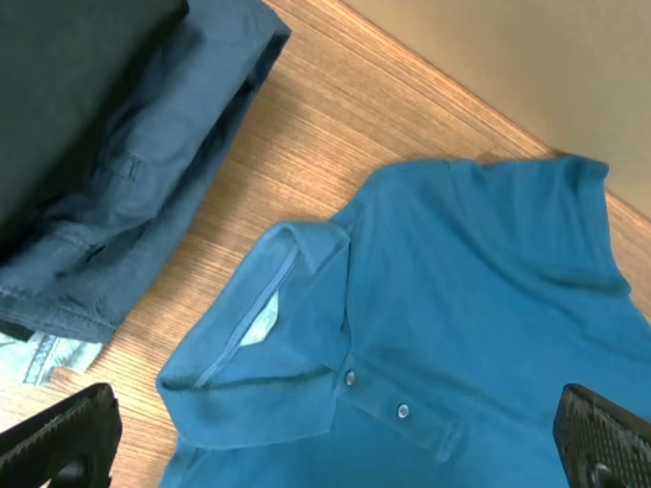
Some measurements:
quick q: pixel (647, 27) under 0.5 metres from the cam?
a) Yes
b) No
a

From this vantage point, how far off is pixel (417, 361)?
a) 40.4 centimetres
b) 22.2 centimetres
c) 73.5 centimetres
a

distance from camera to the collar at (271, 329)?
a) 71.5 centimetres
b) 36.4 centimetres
b

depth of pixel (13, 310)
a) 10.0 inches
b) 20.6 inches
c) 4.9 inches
a

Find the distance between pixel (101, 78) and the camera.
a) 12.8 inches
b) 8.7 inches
b

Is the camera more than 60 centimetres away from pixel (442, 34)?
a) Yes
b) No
b

